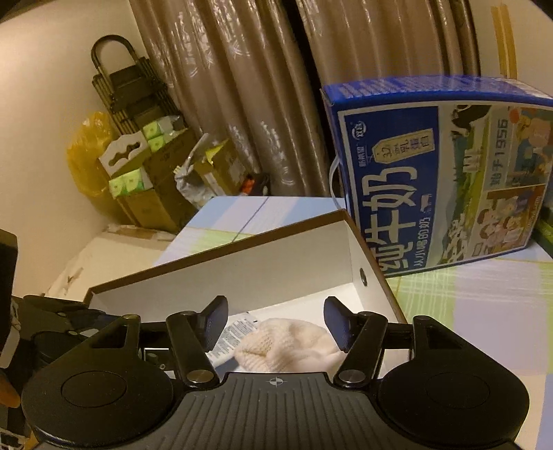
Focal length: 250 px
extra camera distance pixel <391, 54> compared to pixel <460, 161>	66.0 centimetres
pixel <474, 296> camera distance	24.4 centimetres
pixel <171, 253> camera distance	48.3 centimetres
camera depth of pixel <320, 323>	29.3 centimetres
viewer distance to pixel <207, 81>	134.1 centimetres
